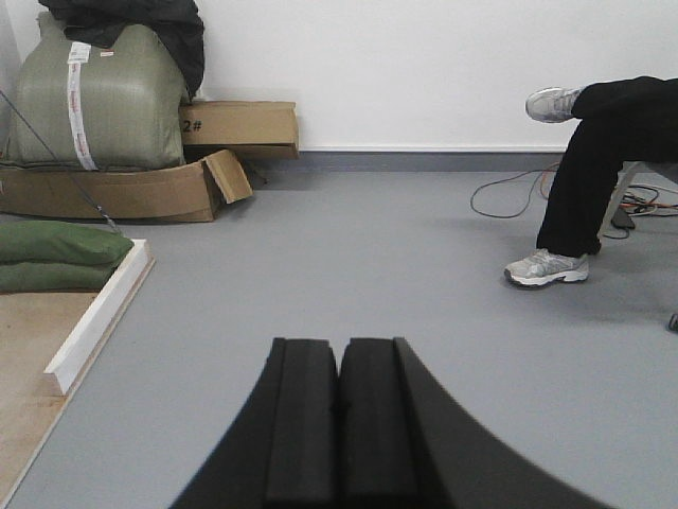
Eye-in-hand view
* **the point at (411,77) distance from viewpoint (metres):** 2.393
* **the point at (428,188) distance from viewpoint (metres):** 2.476
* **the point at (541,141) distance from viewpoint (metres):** 2.535
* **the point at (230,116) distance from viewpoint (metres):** 2.264
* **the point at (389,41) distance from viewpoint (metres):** 2.311
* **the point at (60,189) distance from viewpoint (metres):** 2.074
